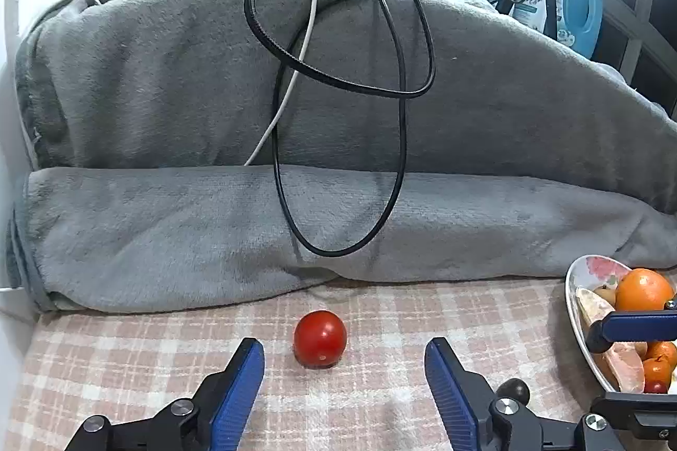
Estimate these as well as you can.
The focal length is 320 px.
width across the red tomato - 3.1 cm.
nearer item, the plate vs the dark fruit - The dark fruit.
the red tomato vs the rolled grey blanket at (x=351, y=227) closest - The red tomato.
